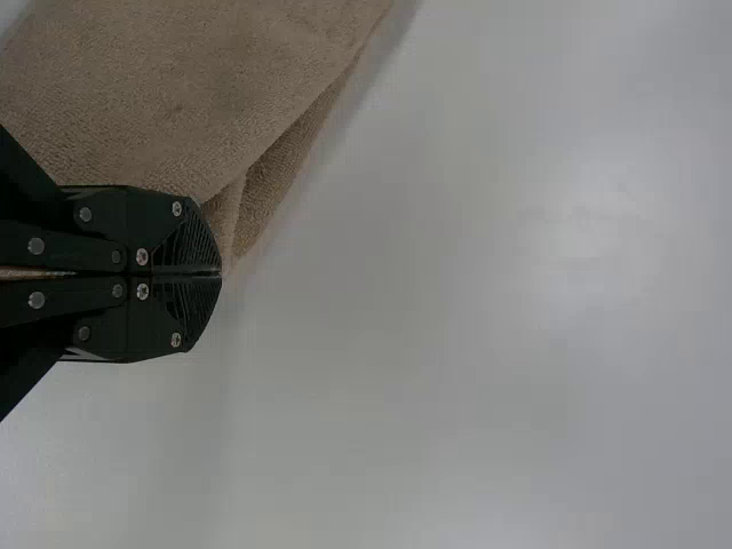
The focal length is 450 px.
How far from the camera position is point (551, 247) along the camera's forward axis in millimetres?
306

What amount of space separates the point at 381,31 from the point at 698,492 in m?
0.371

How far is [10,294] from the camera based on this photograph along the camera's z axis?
0.337 feet

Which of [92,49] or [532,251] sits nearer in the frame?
[92,49]

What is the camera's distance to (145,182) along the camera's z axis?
184 millimetres

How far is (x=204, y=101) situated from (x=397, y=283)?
147 millimetres

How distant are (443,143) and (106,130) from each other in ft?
0.651

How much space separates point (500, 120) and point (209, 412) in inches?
10.52

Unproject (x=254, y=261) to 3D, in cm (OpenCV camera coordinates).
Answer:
(-6.5, -0.6, 25.0)

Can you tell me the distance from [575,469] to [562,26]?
0.334 m

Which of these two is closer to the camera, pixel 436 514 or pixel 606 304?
pixel 436 514

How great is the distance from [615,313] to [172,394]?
0.280 metres

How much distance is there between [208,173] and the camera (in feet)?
0.633

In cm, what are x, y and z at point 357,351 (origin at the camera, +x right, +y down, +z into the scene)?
(-0.8, 4.5, 25.3)

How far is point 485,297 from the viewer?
0.283 m

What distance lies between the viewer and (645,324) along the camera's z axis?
0.310m

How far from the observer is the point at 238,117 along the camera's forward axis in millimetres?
241

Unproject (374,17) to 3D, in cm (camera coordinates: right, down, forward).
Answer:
(0.2, -16.8, 29.6)

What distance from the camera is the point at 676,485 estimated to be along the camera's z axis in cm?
28.4

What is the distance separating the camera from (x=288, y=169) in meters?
0.263

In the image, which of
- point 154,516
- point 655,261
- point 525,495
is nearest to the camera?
point 154,516

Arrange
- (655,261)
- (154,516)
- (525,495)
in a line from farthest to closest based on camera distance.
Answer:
1. (655,261)
2. (525,495)
3. (154,516)

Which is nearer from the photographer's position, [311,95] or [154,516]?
[154,516]
